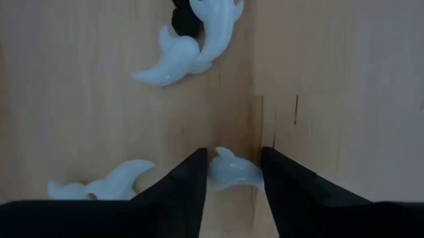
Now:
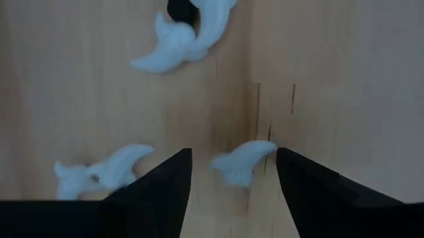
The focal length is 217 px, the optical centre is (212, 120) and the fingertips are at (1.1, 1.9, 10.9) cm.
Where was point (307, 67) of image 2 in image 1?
[310, 77]
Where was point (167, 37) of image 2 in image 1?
[171, 50]
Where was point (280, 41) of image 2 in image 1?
[284, 53]
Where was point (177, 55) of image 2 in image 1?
[180, 68]
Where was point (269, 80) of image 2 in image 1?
[272, 92]
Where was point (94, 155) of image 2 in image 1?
[90, 173]
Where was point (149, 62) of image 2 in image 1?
[151, 75]
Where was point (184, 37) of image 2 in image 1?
[188, 50]
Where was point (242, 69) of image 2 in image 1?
[245, 81]
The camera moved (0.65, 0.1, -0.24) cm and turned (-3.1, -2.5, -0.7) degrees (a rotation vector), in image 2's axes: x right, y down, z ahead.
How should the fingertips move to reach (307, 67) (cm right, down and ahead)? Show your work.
Match in image 1: (310, 77)
Lens distortion: small
Without the rotation = (310, 77) rotated by (3.1, 2.5, 0.7) degrees = (324, 65)
Parallax in x = 324 - 307 = 17 px
Pixels from centre = 324 - 212 = 112 px
Depth = (focal length · move right - pixels from centre · move ahead) / parallax = (217 · 0.65 - 112 · (-0.24)) / 17 = (141.05 - (-26.88)) / 17 = 167.93 / 17 = 9.9 cm
Right of the camera = (x - centre x) · depth / focal length = (307 - 212) · 9.9 / 217 = 4.3 cm
Down from the camera = (y - centre y) · depth / focal length = (67 - 120) · 9.9 / 217 = -2.4 cm
From the fingertips = (right, down, depth) - fingertips = (4.3, -2.4, 9.9) - (1.1, 1.9, 10.9) = (3.2, -4.3, -1.0) cm
Between the fingers? no
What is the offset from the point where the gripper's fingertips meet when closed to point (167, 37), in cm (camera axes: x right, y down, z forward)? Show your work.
Match in image 1: (171, 50)
Lens distortion: small
Without the rotation = (171, 50) rotated by (3.1, 2.5, 0.7) degrees = (181, 37)
Parallax in x = 181 - 167 = 14 px
Pixels from centre = 181 - 212 = -31 px
Depth = (focal length · move right - pixels from centre · move ahead) / parallax = (217 · 0.65 - (-31) · (-0.24)) / 14 = (141.05 - 7.44) / 14 = 133.61 / 14 = 9.5 cm
Right of the camera = (x - centre x) · depth / focal length = (167 - 212) · 9.5 / 217 = -2.0 cm
Down from the camera = (y - centre y) · depth / focal length = (37 - 120) · 9.5 / 217 = -3.6 cm
From the fingertips = (right, down, depth) - fingertips = (-2.0, -3.6, 9.5) - (1.1, 1.9, 10.9) = (-3.1, -5.5, -1.4) cm
Between the fingers? no
